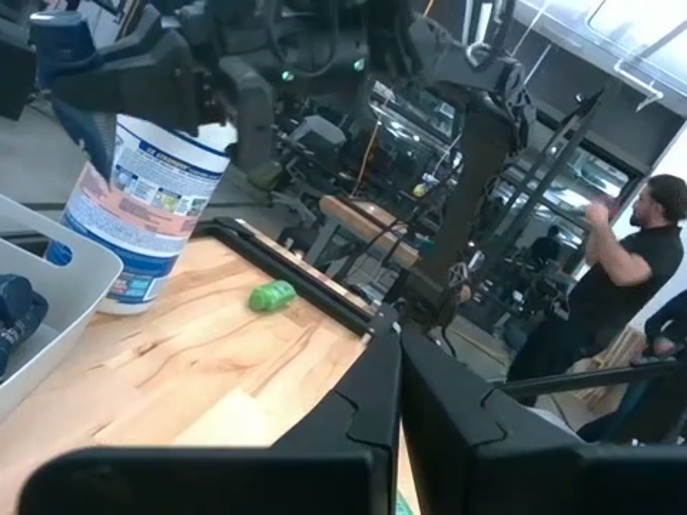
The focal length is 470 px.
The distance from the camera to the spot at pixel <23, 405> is 305 millimetres.
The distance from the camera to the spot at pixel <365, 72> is 352 millimetres.
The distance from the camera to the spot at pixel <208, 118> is 295 millimetres.
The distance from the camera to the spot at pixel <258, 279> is 727 millimetres.
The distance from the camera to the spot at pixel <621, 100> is 3762 millimetres.
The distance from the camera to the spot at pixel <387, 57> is 359 millimetres.
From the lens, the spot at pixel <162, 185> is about 390 millimetres away.
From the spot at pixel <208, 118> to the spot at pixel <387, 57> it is 151 millimetres.
